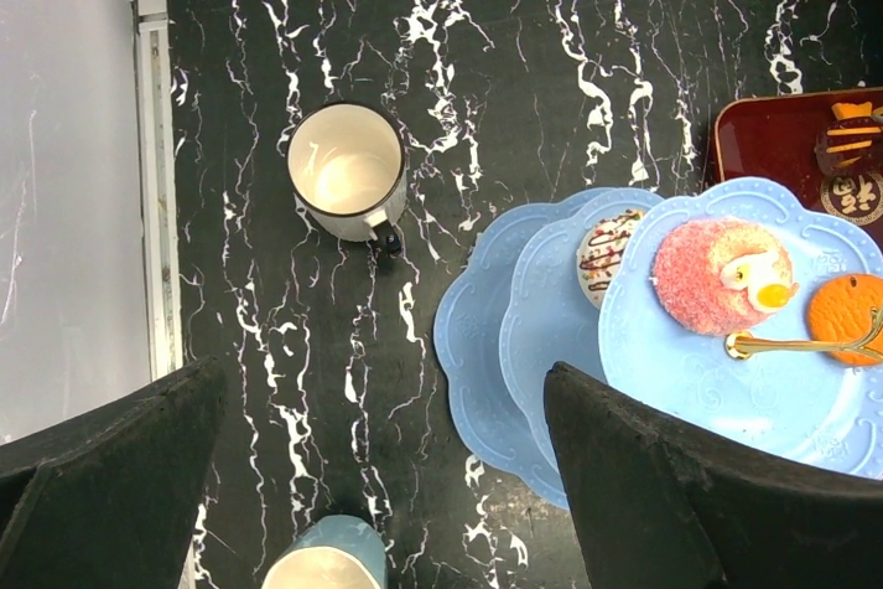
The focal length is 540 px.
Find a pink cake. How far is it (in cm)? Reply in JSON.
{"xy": [723, 284], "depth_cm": 22.9}
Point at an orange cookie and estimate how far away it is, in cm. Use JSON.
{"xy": [851, 294], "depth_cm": 25.1}
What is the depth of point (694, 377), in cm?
25.3
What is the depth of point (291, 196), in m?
0.489
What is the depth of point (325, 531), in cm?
38.6
